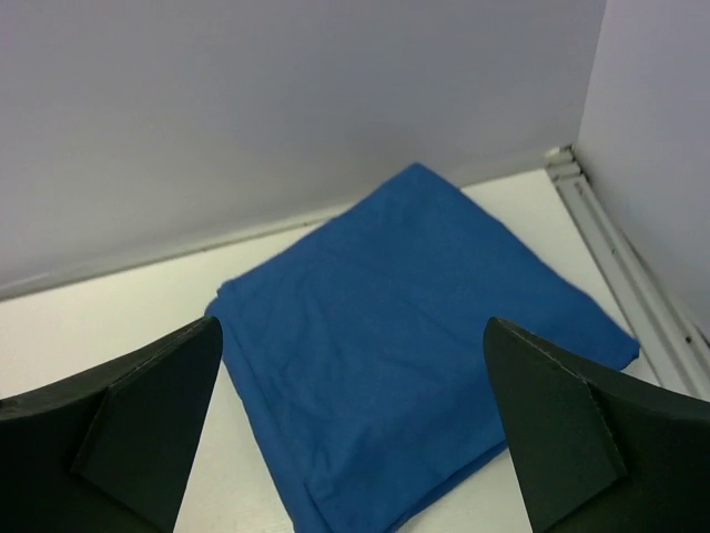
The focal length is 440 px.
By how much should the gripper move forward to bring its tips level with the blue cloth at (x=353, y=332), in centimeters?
Roughly 18.9 centimeters ahead of the tips.

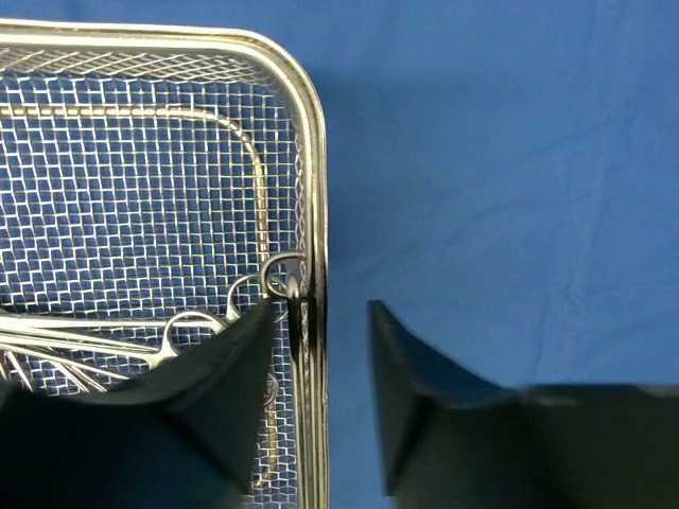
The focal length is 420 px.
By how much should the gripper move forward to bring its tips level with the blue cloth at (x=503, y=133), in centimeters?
Roughly 9.1 centimeters ahead of the tips.

